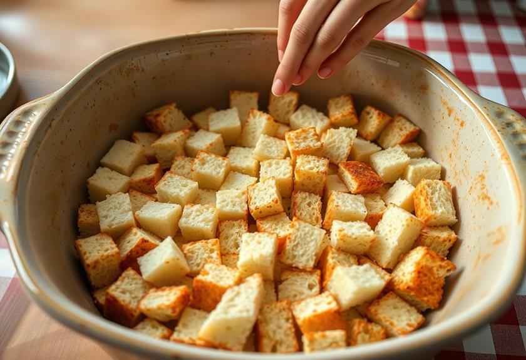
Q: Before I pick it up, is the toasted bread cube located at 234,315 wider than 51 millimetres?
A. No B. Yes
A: A. No
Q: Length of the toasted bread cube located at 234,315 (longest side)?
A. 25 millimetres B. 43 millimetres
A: B. 43 millimetres
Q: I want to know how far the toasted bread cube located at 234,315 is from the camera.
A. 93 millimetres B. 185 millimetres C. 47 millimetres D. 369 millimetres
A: D. 369 millimetres
